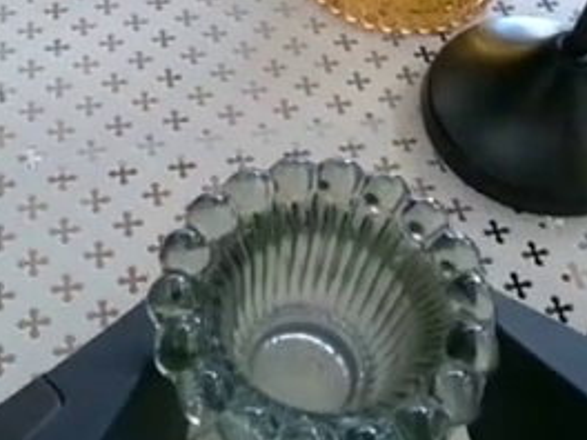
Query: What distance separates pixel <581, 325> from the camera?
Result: That's 7.2 inches.
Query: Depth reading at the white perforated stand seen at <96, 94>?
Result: Roughly 8.1 inches from the viewpoint.
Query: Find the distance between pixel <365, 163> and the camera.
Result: Pixel <365, 163> sits about 8.0 inches away.
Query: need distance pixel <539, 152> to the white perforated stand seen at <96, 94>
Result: Roughly 4.9 inches in a straight line.
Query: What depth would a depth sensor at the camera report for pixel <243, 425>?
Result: It's 3.2 inches away.
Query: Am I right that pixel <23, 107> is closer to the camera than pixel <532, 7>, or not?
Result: Yes.
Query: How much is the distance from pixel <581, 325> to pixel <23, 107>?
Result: About 6.3 inches apart.
